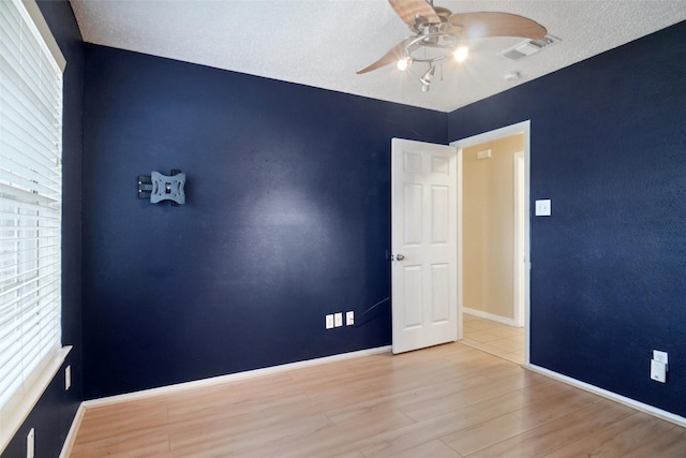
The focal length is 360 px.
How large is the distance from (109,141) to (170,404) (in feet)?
6.13

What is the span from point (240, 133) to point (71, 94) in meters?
1.10

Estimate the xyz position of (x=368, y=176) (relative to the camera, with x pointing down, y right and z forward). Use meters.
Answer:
(-0.51, 0.24, 3.47)

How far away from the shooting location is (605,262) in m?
2.58

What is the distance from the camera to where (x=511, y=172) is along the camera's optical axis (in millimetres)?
4449

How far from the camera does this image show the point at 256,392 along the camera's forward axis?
8.75 feet

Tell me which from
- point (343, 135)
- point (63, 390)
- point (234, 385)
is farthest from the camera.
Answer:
point (343, 135)

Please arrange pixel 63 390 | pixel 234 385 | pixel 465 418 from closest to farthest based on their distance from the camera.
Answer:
1. pixel 63 390
2. pixel 465 418
3. pixel 234 385

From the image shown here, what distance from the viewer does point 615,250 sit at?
2.52 metres

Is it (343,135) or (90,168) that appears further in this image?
(343,135)

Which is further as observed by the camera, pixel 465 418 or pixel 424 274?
pixel 424 274

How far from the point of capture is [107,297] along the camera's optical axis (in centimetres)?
246

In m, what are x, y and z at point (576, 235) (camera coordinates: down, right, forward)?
(0.05, 1.79, 2.75)

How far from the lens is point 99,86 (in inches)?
96.7

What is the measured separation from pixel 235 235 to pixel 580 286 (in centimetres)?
270

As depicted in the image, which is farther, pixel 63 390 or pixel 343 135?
pixel 343 135

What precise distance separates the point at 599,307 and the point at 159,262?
3.23 metres

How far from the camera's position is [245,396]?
2602mm

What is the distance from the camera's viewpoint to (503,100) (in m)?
3.36

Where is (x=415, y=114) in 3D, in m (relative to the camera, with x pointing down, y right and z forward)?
(-1.21, 0.76, 3.76)

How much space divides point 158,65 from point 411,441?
9.94 feet

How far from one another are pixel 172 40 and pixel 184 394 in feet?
8.15

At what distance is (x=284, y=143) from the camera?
307cm
